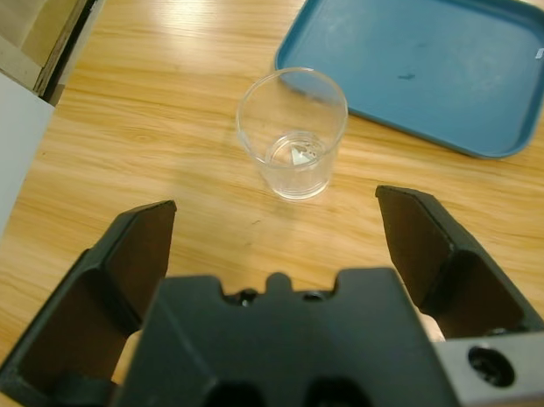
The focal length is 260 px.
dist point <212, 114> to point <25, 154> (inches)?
roughly 11 inches
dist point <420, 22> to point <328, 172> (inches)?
roughly 7 inches
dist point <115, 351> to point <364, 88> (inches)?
roughly 11 inches
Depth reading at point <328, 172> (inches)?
9 inches.
